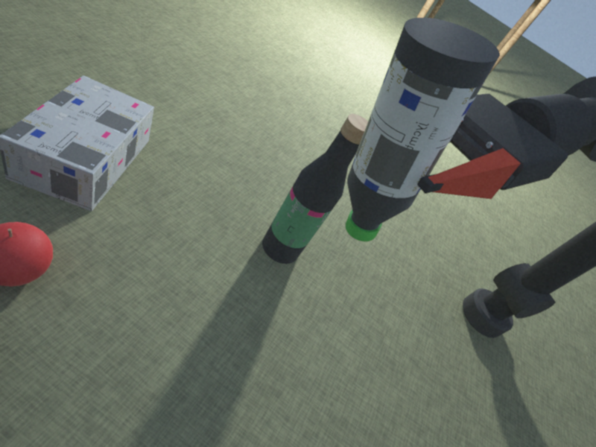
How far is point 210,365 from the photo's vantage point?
39.8 cm

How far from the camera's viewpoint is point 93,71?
631 mm

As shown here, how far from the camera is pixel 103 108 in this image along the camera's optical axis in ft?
1.600

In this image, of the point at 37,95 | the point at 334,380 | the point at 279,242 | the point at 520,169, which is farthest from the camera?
the point at 37,95

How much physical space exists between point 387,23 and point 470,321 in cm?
156.6

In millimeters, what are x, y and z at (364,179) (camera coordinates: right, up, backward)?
(48, 32, -265)

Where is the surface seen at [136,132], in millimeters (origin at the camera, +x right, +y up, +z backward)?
(-221, 125, -503)

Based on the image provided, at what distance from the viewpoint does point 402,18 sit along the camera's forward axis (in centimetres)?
191.0

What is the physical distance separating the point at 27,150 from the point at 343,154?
348mm

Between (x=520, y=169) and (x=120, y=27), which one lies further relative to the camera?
(x=120, y=27)

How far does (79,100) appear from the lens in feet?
1.570

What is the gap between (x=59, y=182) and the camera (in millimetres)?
430

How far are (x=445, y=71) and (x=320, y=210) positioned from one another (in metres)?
0.269

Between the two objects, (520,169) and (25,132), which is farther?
(25,132)

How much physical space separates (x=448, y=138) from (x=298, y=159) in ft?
1.624

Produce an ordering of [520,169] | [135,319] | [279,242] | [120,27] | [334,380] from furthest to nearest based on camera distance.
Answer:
[120,27] → [279,242] → [334,380] → [135,319] → [520,169]

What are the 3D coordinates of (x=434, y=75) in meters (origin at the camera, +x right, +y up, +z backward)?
(0.074, 0.080, -0.198)

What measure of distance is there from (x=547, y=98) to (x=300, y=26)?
1057mm

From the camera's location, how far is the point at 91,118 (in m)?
0.467

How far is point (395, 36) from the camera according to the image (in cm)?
162.8

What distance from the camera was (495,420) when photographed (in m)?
0.508

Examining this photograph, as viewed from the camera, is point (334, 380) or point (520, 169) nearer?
point (520, 169)

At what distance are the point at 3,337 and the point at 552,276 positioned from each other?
2.149ft
